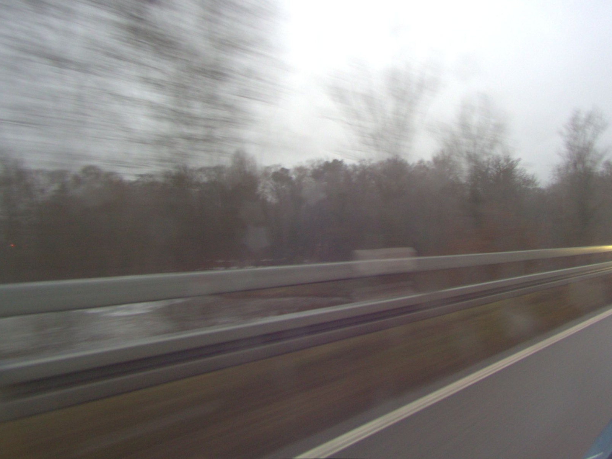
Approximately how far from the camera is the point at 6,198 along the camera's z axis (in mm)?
5469

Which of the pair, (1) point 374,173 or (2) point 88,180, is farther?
(1) point 374,173

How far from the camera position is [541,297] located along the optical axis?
26.6 ft

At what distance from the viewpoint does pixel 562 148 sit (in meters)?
24.4

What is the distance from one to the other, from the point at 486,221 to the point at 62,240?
14246mm

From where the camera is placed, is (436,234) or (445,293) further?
(436,234)

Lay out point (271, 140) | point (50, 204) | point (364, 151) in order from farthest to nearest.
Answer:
point (364, 151) > point (271, 140) > point (50, 204)

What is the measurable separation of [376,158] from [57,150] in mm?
9166

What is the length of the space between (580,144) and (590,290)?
14410 millimetres

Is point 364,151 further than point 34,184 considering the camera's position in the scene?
Yes

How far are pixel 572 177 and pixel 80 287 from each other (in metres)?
23.3

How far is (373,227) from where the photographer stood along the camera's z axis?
12.0 m

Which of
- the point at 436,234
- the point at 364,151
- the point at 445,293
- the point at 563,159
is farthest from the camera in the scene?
the point at 563,159

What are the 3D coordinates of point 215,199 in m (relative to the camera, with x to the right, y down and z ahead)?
(-1.73, -0.56, 7.37)

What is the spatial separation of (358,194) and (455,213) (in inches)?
131

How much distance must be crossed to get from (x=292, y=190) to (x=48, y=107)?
202 feet

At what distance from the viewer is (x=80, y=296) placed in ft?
20.3

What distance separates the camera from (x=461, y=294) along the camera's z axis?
14317 mm

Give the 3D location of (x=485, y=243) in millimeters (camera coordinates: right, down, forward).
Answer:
(7335, 561, 15109)

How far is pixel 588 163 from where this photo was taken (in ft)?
60.7

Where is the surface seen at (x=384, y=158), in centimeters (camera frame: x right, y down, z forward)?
(276, -236, 1304)

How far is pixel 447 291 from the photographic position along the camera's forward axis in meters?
11.3

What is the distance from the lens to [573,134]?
21501mm
